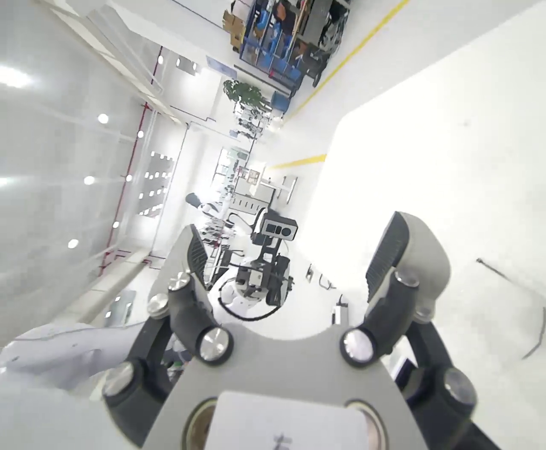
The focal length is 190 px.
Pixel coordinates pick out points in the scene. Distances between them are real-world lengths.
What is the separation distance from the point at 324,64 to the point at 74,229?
7.114 m

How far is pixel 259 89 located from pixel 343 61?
117.46 inches

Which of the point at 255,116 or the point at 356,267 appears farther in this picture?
the point at 255,116

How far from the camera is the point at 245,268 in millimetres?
274

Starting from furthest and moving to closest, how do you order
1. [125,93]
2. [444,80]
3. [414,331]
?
[125,93] → [444,80] → [414,331]

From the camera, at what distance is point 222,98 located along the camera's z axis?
630.0 centimetres

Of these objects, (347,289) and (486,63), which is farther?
(347,289)

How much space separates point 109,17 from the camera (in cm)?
409.1

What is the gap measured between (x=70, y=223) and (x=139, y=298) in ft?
9.898

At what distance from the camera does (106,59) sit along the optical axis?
15.512ft

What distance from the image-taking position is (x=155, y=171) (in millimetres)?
6636

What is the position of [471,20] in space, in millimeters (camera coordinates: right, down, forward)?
(1091, -1135, 1124)

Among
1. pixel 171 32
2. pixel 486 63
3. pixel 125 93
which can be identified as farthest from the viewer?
pixel 125 93

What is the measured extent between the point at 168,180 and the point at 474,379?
26.586ft

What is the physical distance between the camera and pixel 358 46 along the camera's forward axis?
2.419 metres

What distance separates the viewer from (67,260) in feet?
16.074

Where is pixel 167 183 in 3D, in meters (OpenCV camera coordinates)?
(-4.382, -0.955, 6.801)

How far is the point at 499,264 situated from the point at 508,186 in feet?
0.355

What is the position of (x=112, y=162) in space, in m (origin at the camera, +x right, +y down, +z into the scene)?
(-5.311, -1.429, 5.720)

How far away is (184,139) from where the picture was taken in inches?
259.70

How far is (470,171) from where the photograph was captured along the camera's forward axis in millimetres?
310

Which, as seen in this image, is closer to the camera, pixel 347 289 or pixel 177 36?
pixel 347 289

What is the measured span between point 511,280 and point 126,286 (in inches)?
339.02
